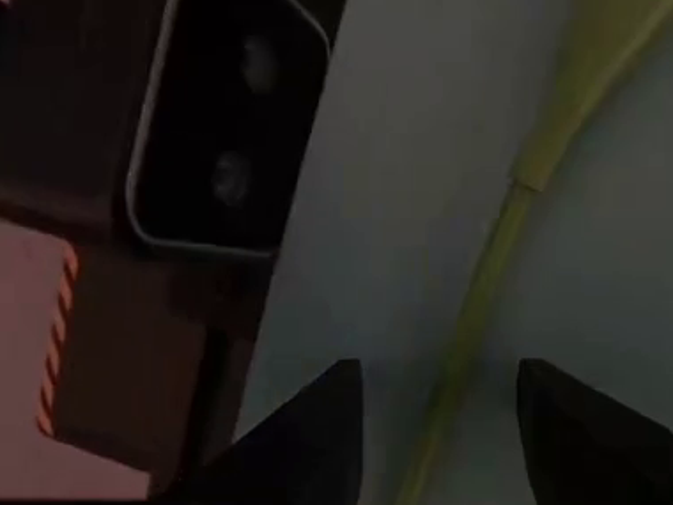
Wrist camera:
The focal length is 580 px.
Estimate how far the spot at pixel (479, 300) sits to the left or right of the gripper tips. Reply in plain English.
0.005m right or so.

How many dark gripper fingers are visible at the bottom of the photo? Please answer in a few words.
Two gripper fingers

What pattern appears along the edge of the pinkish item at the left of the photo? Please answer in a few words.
Diagonal stripes

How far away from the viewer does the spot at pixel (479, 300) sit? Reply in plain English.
That's 0.106m.

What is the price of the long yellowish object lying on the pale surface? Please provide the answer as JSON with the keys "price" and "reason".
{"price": null, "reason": "The price cannot be determined from the photo."}

